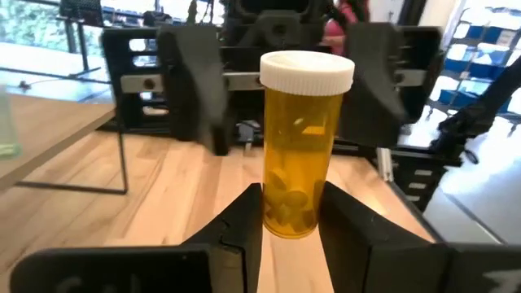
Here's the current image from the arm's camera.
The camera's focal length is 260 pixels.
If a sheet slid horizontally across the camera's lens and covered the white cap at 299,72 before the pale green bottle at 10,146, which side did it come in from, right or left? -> right
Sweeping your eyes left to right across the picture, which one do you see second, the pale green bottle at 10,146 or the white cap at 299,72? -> the white cap
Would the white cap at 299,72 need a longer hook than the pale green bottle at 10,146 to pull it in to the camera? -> no
